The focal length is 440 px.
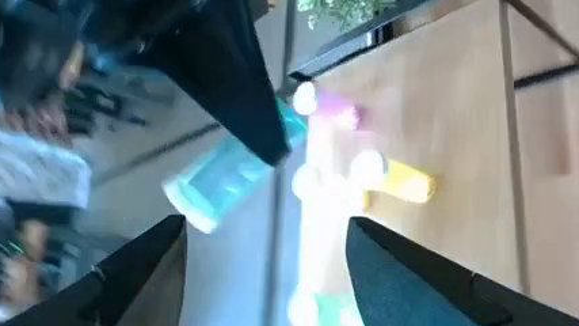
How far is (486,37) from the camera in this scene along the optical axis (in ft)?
1.07

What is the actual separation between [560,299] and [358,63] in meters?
0.26

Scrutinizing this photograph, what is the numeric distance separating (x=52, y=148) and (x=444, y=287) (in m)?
5.00

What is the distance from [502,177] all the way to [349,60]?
21.1 centimetres

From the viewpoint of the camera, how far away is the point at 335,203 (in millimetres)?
402

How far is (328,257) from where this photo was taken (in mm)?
392

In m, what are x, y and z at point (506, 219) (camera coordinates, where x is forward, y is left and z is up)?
(0.285, -0.131, -0.034)

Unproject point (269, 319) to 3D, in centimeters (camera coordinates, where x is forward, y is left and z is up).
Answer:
(193.6, 9.5, -68.9)

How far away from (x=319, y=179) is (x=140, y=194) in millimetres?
3376

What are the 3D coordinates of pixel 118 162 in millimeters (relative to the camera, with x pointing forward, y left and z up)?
(4097, 1661, 7)

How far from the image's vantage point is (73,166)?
431.4 cm

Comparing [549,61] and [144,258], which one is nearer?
[144,258]

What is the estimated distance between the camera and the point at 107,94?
3.57m

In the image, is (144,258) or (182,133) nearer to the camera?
(144,258)

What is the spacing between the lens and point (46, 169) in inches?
165.13

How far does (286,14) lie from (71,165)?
121.50 inches

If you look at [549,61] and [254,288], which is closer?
[549,61]

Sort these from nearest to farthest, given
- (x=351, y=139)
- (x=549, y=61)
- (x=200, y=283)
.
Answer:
(x=351, y=139)
(x=549, y=61)
(x=200, y=283)

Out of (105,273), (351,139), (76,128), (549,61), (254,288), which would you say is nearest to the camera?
(105,273)

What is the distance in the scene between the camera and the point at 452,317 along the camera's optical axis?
0.225ft

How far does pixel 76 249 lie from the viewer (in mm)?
3341

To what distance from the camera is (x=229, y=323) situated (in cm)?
215.6

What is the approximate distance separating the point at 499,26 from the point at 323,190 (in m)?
0.17
